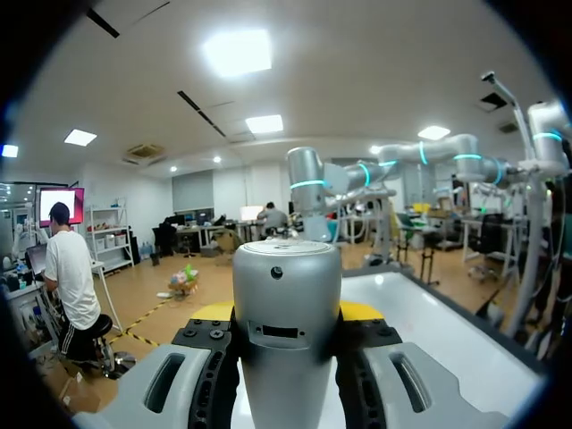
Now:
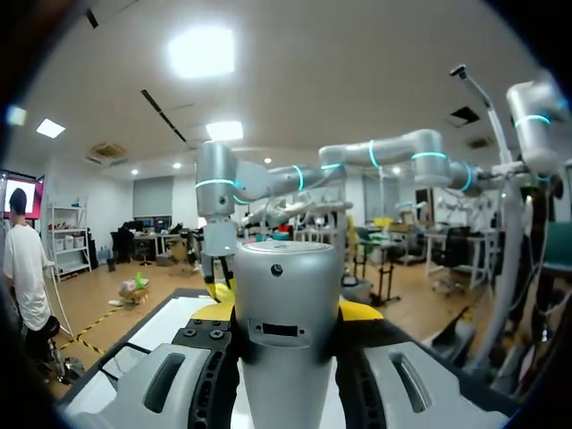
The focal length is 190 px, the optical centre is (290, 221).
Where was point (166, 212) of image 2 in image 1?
[208, 204]
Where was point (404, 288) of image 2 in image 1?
[443, 273]
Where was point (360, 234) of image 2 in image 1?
[402, 220]
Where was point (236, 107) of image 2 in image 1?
[275, 102]
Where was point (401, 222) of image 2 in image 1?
[439, 207]
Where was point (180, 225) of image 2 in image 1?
[223, 217]
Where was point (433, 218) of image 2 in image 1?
[469, 203]
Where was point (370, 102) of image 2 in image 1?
[404, 90]
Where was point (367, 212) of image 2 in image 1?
[407, 198]
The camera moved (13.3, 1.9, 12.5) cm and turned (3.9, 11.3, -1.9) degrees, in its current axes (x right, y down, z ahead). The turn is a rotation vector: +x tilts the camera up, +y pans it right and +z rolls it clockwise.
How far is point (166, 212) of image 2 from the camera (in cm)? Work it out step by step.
Same point in image 1: (208, 204)
Lens distortion: too large to triangulate
Estimated depth: about 443.5 cm
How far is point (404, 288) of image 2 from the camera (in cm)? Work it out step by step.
Same point in image 1: (443, 273)
Lens distortion: too large to triangulate
Estimated depth: about 229.4 cm
